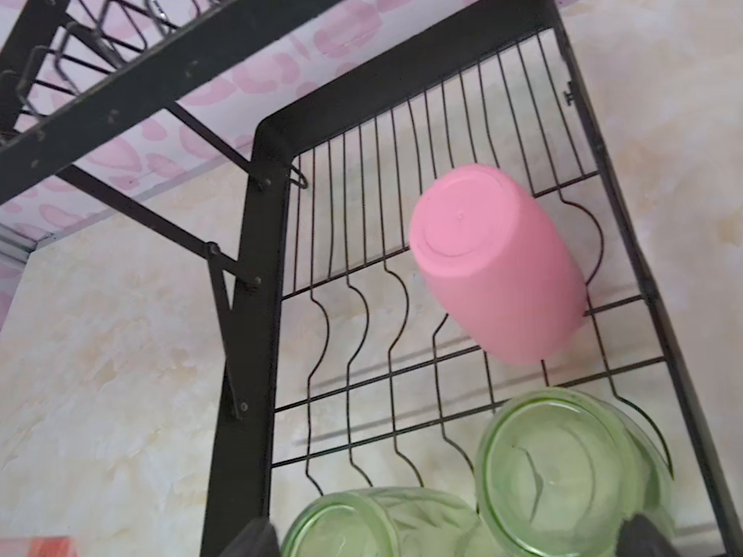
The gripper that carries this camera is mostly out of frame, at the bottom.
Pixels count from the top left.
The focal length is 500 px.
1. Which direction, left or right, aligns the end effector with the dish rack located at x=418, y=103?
I'd say left.
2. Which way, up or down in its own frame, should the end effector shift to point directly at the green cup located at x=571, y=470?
Go down.
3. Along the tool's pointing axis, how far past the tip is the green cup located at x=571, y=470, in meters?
That'd be 0.071 meters.
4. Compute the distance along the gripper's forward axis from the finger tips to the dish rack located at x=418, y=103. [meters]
Roughly 0.417 meters.
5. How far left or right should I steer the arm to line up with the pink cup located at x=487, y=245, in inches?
Something like 0.9 inches right.
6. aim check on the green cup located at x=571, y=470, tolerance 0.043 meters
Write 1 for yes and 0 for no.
0
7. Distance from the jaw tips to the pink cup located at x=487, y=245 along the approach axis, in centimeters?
14.2 centimeters.
